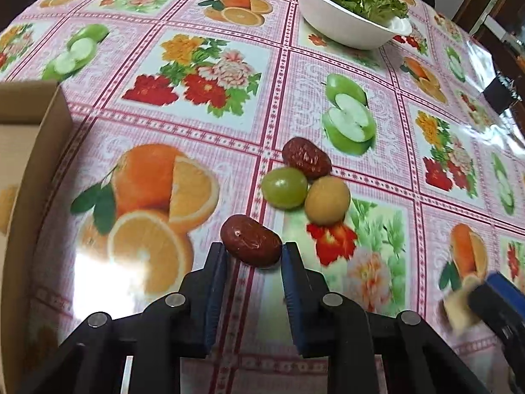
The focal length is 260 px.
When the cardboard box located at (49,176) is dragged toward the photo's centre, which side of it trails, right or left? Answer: left
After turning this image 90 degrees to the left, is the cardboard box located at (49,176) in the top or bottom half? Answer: bottom
